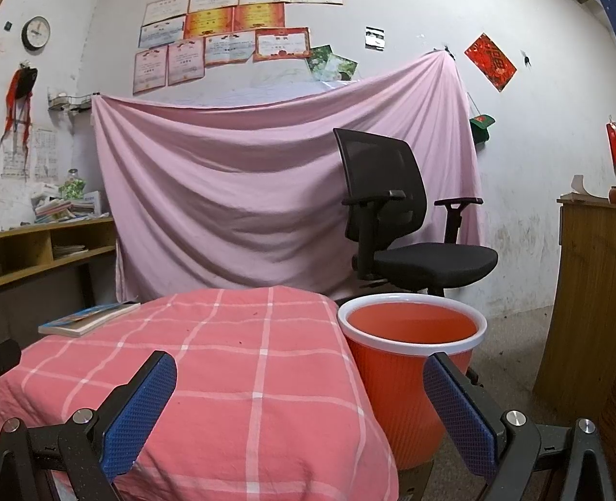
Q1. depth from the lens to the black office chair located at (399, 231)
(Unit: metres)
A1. 1.26 meters from the camera.

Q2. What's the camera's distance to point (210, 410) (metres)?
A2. 0.23 meters or so.

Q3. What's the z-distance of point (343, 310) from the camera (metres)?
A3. Looks like 0.54 meters.

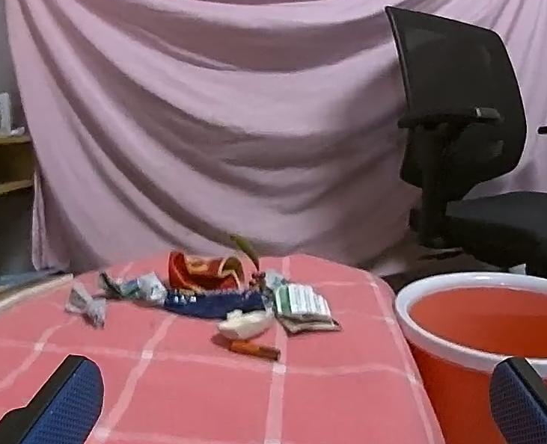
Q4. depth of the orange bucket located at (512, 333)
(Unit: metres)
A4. 0.56 meters from the camera.

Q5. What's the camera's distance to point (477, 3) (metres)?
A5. 1.18 meters or so.

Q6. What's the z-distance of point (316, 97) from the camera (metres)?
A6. Looks like 1.24 meters.

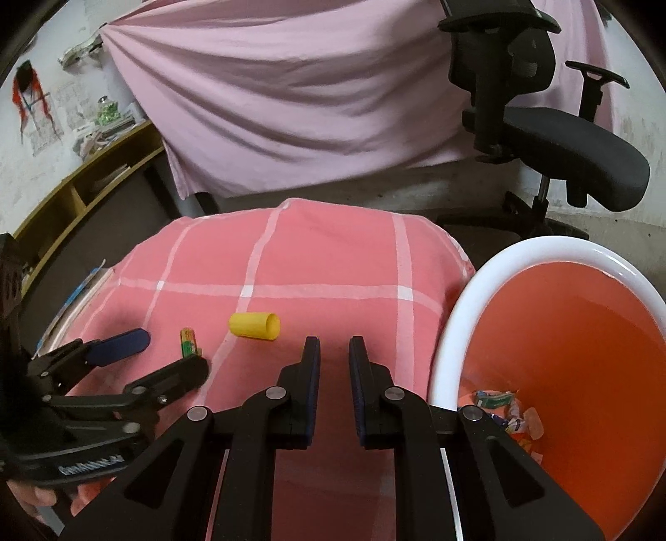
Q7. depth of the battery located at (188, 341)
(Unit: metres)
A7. 0.15 meters from the camera.

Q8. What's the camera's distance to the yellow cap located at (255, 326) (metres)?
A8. 0.14 meters or so.

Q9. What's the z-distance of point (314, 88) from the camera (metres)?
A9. Looks like 0.64 meters.

